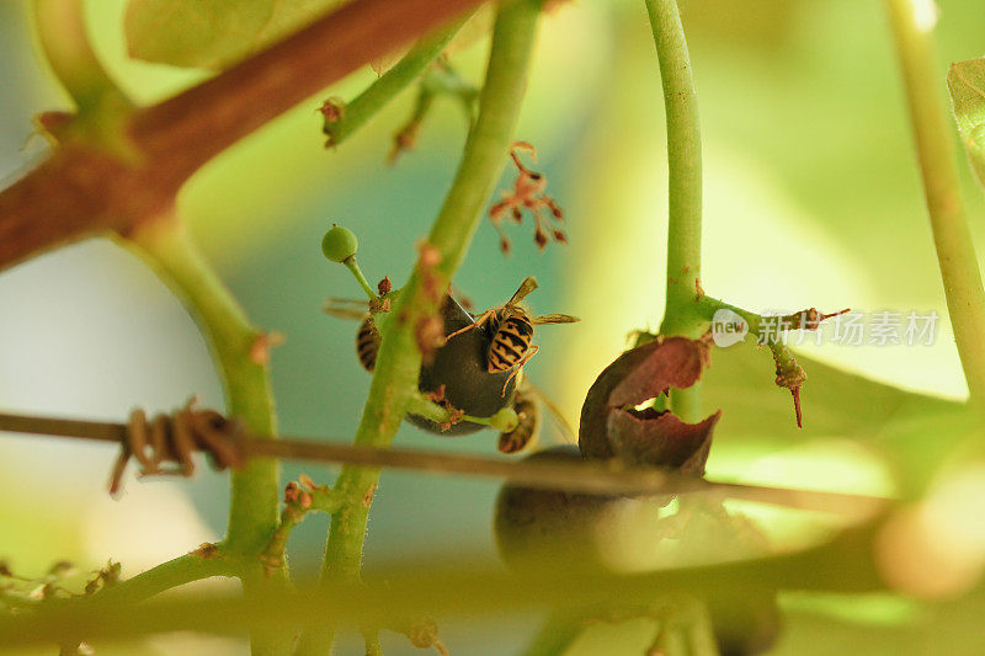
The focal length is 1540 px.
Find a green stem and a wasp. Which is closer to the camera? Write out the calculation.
Green stem: pixel (232, 368), depth ≈ 17.4 cm
Wasp: pixel (512, 331), depth ≈ 21.7 cm
Compare the depths: 17.4 < 21.7
Closer to the camera: green stem
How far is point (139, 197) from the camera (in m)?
0.160
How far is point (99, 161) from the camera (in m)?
0.157
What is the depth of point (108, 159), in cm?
15.7
